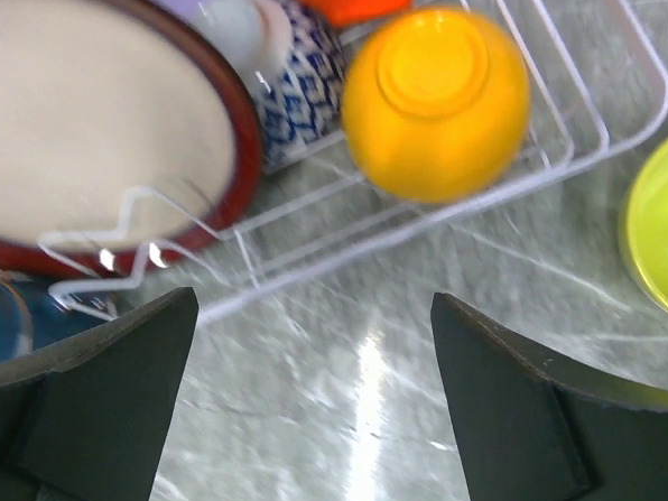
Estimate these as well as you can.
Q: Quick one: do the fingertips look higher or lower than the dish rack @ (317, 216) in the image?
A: lower
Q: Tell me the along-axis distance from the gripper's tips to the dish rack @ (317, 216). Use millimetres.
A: 132
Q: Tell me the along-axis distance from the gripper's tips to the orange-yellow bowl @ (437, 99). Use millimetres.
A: 110
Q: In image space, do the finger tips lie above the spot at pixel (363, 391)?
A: yep
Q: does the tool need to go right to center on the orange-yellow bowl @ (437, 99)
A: yep
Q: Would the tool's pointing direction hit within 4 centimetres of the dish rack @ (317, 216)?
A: nope
